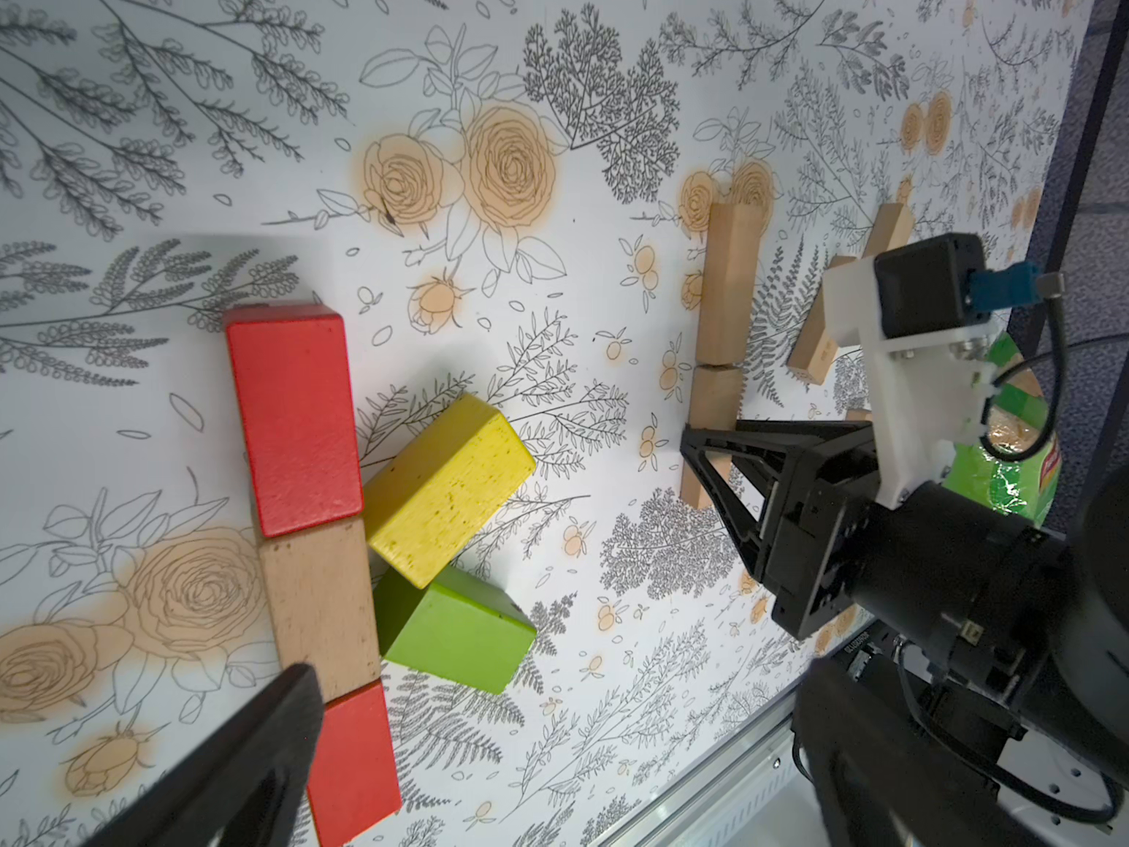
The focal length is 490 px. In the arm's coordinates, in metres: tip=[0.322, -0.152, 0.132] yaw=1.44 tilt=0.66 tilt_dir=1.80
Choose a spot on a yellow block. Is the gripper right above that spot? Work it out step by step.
Yellow block: pixel (450, 479)
Spot straight below the gripper: (402, 516)
Offset right in the image ≈ 0.016 m
Offset up in the image ≈ 0.008 m
Image right, in the arm's axes = (cos(yaw), sin(yaw)) = (cos(1.44), sin(1.44)) = (0.130, 0.991)
Image up, in the arm's axes = (-sin(yaw), cos(yaw)) = (-0.991, 0.130)
Move = offset right × image right + offset up × image up = 0.016 × (0.130, 0.991) + 0.008 × (-0.991, 0.130) = (-0.006, 0.017) m
Target = tip + move = (0.322, -0.152) + (-0.006, 0.017) = (0.316, -0.135) m
Distance to move = √((-0.006)² + 0.017²) = 0.018 m
Lined up (within 0.02 m)? 0.018 < 0.02, so yes
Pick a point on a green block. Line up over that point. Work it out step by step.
Green block: pixel (454, 629)
Spot straight below the gripper: (402, 516)
Offset right in the image ≈ 0.016 m
Offset up in the image ≈ -0.048 m
Image right, in the arm's axes = (cos(yaw), sin(yaw)) = (cos(1.44), sin(1.44)) = (0.130, 0.991)
Image up, in the arm's axes = (-sin(yaw), cos(yaw)) = (-0.991, 0.130)
Move = offset right × image right + offset up × image up = 0.016 × (0.130, 0.991) + (-0.048) × (-0.991, 0.130) = (0.050, 0.010) m
Target = tip + move = (0.322, -0.152) + (0.050, 0.010) = (0.372, -0.142) m
Distance to move = √(0.050² + 0.010²) = 0.051 m
Already lined up (within 0.02 m)? 0.051 ≥ 0.02, so no
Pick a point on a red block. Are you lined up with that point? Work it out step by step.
Red block: pixel (284, 340)
Spot straight below the gripper: (402, 516)
Offset right in the image ≈ -0.028 m
Offset up in the image ≈ 0.056 m
Image right, in the arm's axes = (cos(yaw), sin(yaw)) = (cos(1.44), sin(1.44)) = (0.130, 0.991)
Image up, in the arm's axes = (-sin(yaw), cos(yaw)) = (-0.991, 0.130)
Move = offset right × image right + offset up × image up = -0.028 × (0.130, 0.991) + 0.056 × (-0.991, 0.130) = (-0.059, -0.020) m
Target = tip + move = (0.322, -0.152) + (-0.059, -0.020) = (0.263, -0.172) m
Distance to move = √((-0.059)² + (-0.020)²) = 0.062 m
Lined up (within 0.02 m)? 0.062 ≥ 0.02, so no
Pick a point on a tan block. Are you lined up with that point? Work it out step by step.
Tan block: pixel (318, 559)
Spot straight below the gripper: (402, 516)
Offset right in the image ≈ -0.026 m
Offset up in the image ≈ -0.006 m
Image right, in the arm's axes = (cos(yaw), sin(yaw)) = (cos(1.44), sin(1.44)) = (0.130, 0.991)
Image up, in the arm's axes = (-sin(yaw), cos(yaw)) = (-0.991, 0.130)
Move = offset right × image right + offset up × image up = -0.026 × (0.130, 0.991) + (-0.006) × (-0.991, 0.130) = (0.003, -0.027) m
Target = tip + move = (0.322, -0.152) + (0.003, -0.027) = (0.325, -0.179) m
Distance to move = √(0.003² + (-0.027)²) = 0.027 m
Lined up (within 0.02 m)? 0.027 ≥ 0.02, so no
